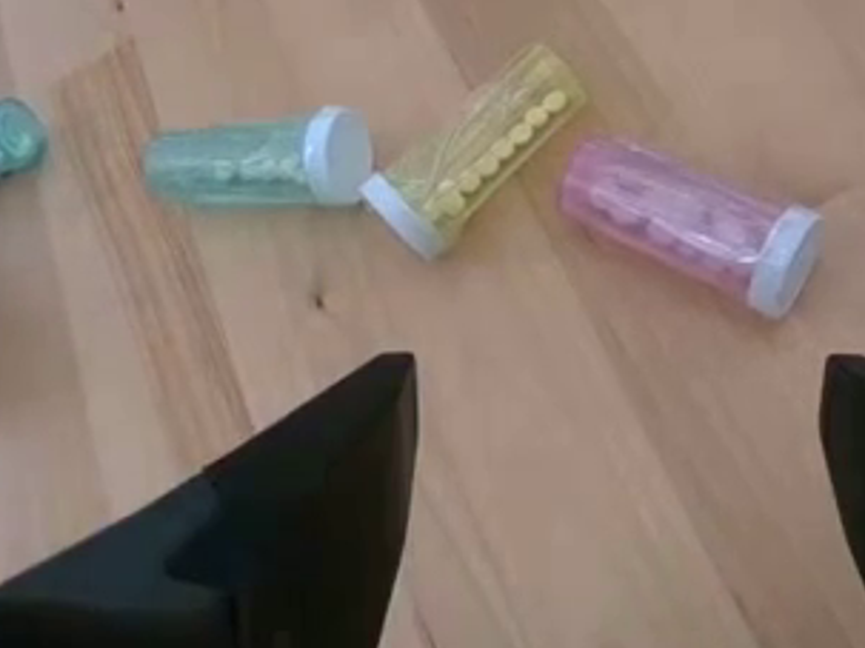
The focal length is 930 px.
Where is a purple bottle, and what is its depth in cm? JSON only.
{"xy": [680, 224], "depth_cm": 22.3}
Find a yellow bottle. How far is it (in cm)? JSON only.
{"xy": [475, 141], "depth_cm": 25.2}
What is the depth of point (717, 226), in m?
0.218
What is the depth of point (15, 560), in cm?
25.6
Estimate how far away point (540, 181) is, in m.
0.256
